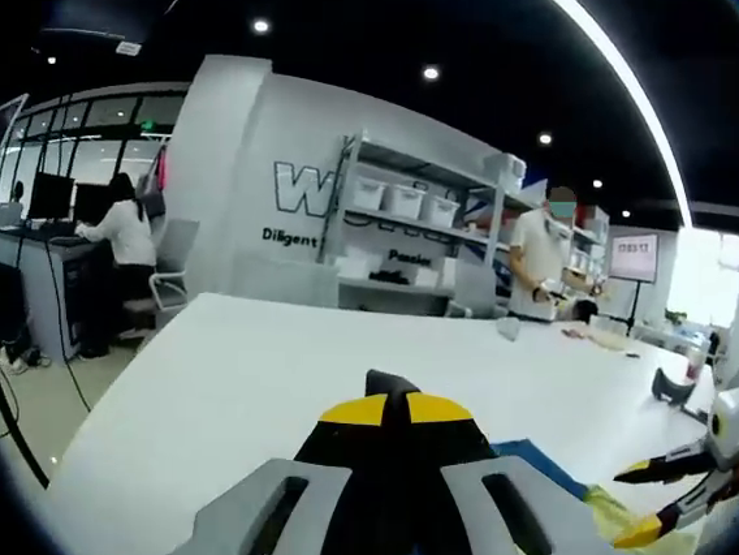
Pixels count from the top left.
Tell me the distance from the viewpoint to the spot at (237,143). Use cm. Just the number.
201.4

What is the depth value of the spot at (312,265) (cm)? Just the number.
109.8

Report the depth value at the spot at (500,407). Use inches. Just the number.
18.1

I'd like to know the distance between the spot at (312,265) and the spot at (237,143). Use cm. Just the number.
171.3

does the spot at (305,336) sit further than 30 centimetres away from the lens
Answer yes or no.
yes

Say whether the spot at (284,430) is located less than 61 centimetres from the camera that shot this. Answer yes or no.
yes

